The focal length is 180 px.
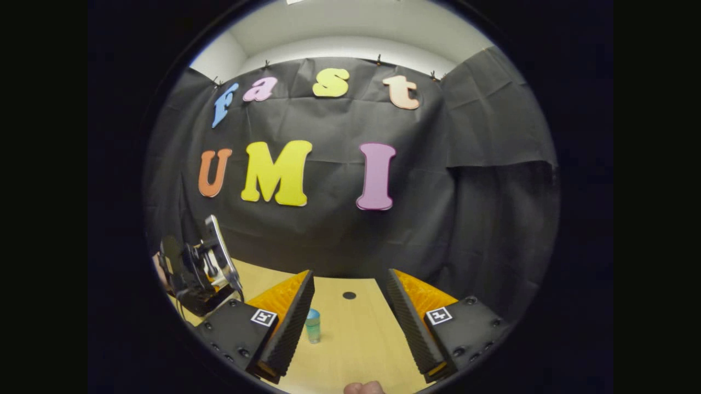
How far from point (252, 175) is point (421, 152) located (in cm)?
87.5

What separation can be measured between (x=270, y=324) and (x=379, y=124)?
94.9 centimetres

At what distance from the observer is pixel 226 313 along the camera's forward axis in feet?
0.212

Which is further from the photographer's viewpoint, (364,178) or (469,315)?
(364,178)

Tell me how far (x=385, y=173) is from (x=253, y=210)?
2.224 ft

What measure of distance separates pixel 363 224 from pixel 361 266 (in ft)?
0.817

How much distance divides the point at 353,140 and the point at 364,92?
0.353 metres

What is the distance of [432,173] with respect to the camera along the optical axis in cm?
84.8

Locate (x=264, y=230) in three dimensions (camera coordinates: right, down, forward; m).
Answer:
(-0.420, 0.092, 0.830)

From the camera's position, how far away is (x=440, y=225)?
86.9cm

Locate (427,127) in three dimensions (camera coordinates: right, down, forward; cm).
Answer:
(43.9, -54.1, 81.4)

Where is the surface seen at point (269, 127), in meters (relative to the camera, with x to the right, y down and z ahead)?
(-0.409, -0.511, 0.769)

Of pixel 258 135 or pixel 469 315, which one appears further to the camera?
pixel 258 135

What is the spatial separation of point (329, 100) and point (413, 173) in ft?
2.022

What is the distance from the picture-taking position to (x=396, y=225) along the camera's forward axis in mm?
861

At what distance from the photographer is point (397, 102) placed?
0.797 meters

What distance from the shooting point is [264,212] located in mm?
814

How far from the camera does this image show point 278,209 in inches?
32.23

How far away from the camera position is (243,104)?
2.438 feet

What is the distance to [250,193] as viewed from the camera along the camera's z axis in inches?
31.64

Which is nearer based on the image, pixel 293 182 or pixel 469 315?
pixel 469 315
